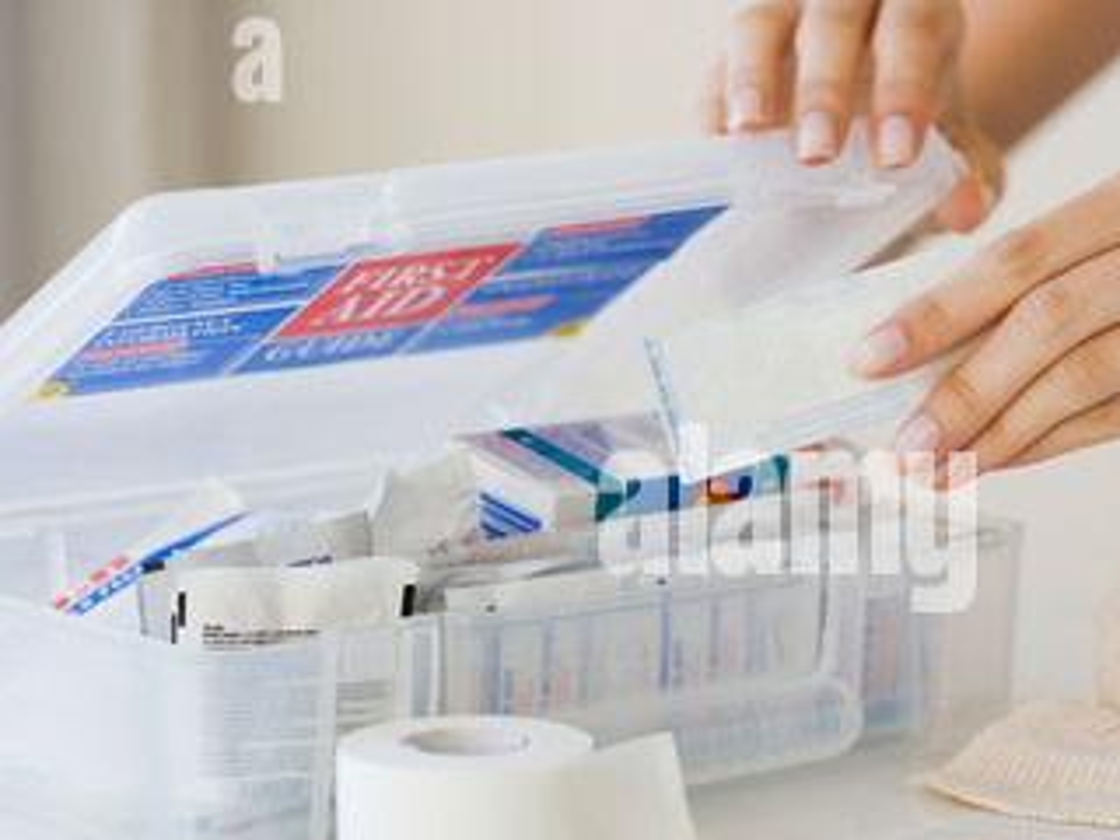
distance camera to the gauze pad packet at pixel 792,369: 74 cm
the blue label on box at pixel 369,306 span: 17 cm
